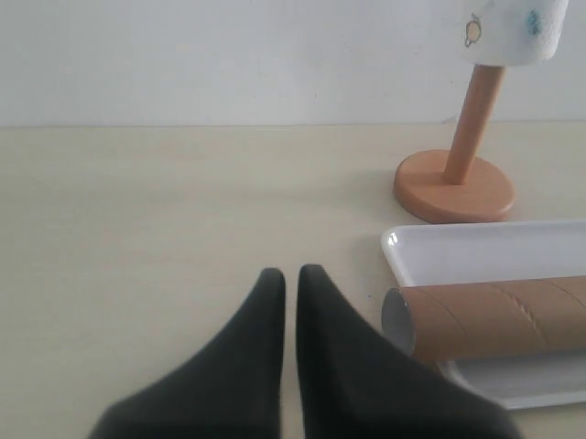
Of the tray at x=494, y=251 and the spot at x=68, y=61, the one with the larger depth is the spot at x=68, y=61.
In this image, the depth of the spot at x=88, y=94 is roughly 620 millimetres.
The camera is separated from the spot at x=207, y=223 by 462 millimetres.
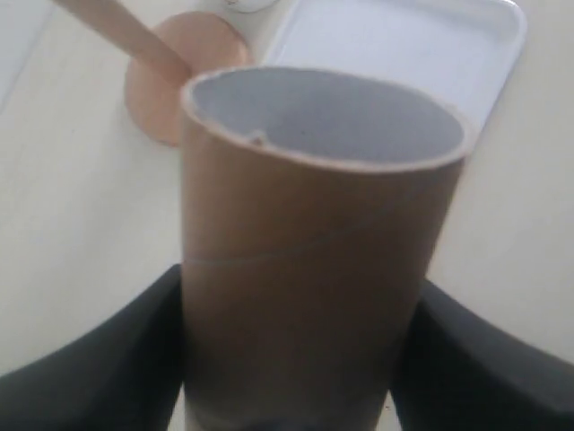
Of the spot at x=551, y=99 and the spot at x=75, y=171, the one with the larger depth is the spot at x=75, y=171.
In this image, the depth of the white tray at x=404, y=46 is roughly 372 millimetres.
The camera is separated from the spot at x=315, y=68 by 391 millimetres.
